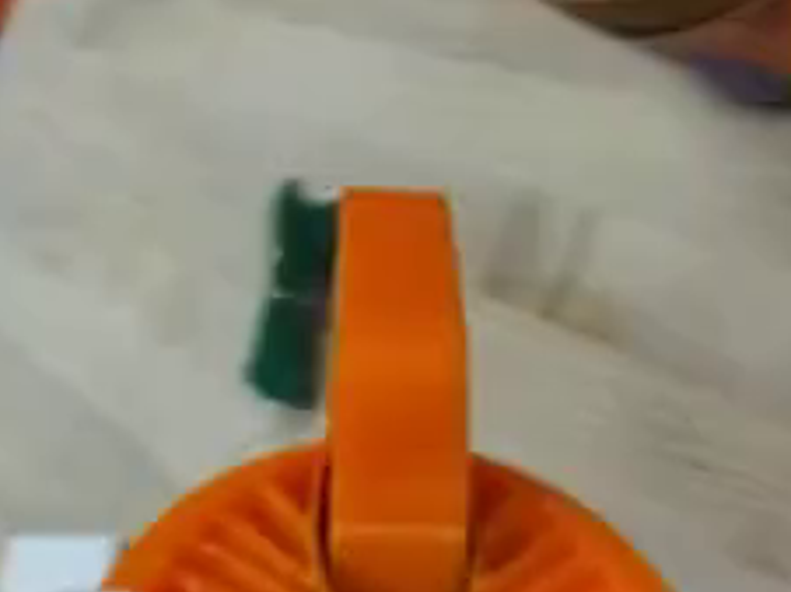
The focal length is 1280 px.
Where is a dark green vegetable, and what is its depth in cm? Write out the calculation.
Location: (295, 292)
Edge pixels: (281, 399), (304, 190)
Span in pixels = √((304 - 281)² + (399 - 190)²) = 210 px
Physical span ≈ 9.1 cm
Distance = focal length · physical span / span in pixels = 1280 · 9.1 / 210 = 55.5 cm
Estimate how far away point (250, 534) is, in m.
0.153
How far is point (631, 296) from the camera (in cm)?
45.9
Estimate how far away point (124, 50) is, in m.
0.772
